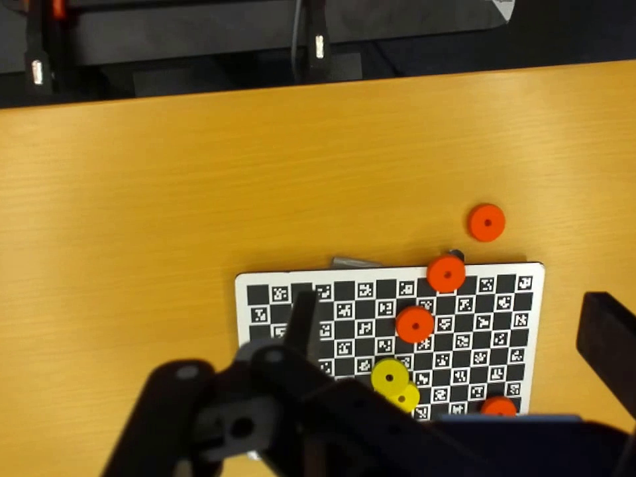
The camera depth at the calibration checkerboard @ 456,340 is 19 inches.
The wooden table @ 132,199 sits 18 inches from the camera.
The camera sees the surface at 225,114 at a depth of 17 inches.
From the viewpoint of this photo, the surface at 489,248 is 19 inches away.
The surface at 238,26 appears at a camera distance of 18 inches.
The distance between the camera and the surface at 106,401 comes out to 19 inches.
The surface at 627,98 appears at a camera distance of 18 inches.
